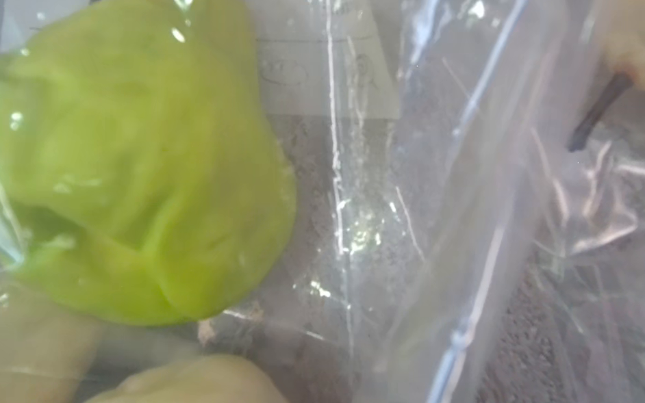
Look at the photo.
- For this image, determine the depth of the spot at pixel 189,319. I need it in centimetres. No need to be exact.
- About 12 centimeters from the camera.
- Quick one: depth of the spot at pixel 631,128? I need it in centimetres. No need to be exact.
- 12 centimeters from the camera.
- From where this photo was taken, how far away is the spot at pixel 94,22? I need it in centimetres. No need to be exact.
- It's about 10 centimeters away.
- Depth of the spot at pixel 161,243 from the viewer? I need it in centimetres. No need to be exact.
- The depth is 10 centimeters.
